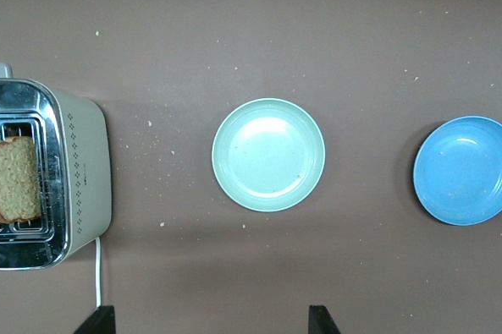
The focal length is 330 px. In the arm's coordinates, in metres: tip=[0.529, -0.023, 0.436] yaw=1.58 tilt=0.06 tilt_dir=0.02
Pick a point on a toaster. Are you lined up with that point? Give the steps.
Toaster: pixel (2, 106)
Where the gripper would land: (228, 187)
Error right in the image ~ -0.275 m
Error up in the image ~ 0.133 m
Image right, in the arm's axes = (cos(yaw), sin(yaw)) = (cos(1.58), sin(1.58)) = (-0.009, 1.000)
Image up, in the arm's axes = (-sin(yaw), cos(yaw)) = (-1.000, -0.009)
Move = error right * image right + error up * image up = -0.275 * (-0.009, 1.000) + 0.133 * (-1.000, -0.009) = (-0.131, -0.276) m
New position = tip + move = (0.529, -0.023) + (-0.131, -0.276) = (0.398, -0.299) m
Distance to move = sqrt((-0.131)**2 + (-0.276)**2) = 0.306 m
Lined up (within 0.02 m)? 0.306 >= 0.02, so no
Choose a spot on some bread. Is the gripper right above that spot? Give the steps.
Bread: pixel (8, 184)
Where the gripper would land: (228, 187)
Error right in the image ~ -0.264 m
Error up in the image ~ 0.037 m
Image right, in the arm's axes = (cos(yaw), sin(yaw)) = (cos(1.58), sin(1.58)) = (-0.009, 1.000)
Image up, in the arm's axes = (-sin(yaw), cos(yaw)) = (-1.000, -0.009)
Move = error right * image right + error up * image up = -0.264 * (-0.009, 1.000) + 0.037 * (-1.000, -0.009) = (-0.035, -0.264) m
New position = tip + move = (0.529, -0.023) + (-0.035, -0.264) = (0.494, -0.287) m
Distance to move = sqrt((-0.035)**2 + (-0.264)**2) = 0.266 m
Lined up (within 0.02 m)? 0.266 >= 0.02, so no
